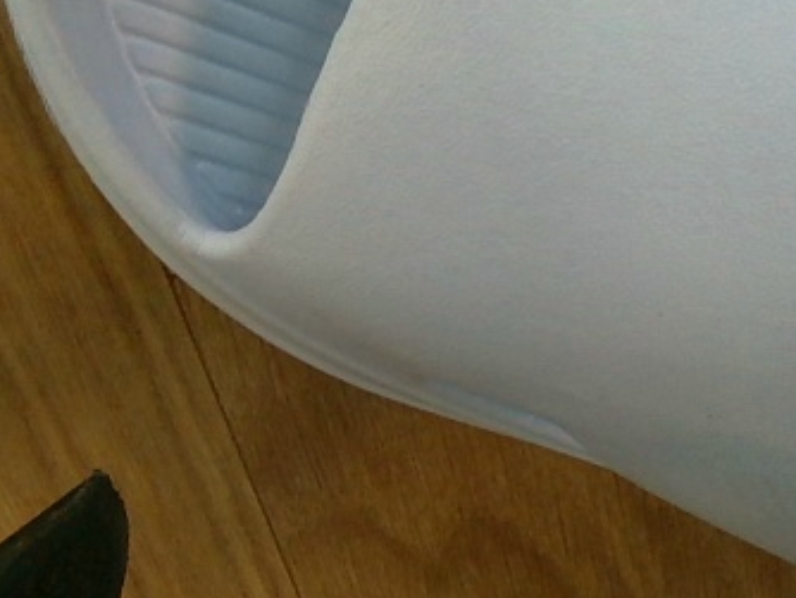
by how far is the strap at x=682, y=132 above or below the gripper axis in the wrist cam image
Use centimeters. Count down as positive.
-4.0

Left or right of the gripper: the strap at x=682, y=132?
right

Estimate the distance from the camera to the strap at x=682, y=132. Use centimeters.
8.8

